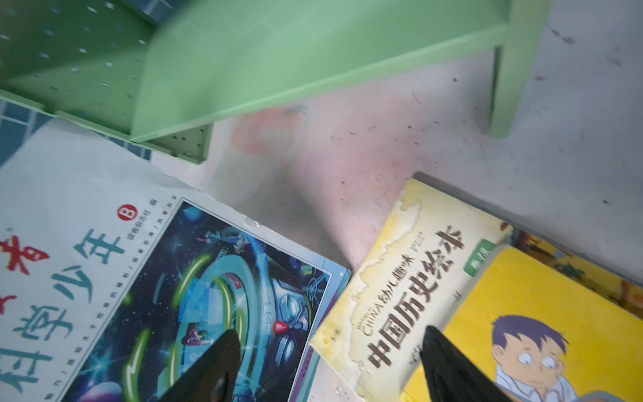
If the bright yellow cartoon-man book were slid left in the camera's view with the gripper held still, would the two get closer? Yes.
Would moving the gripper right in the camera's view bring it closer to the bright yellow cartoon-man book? Yes.
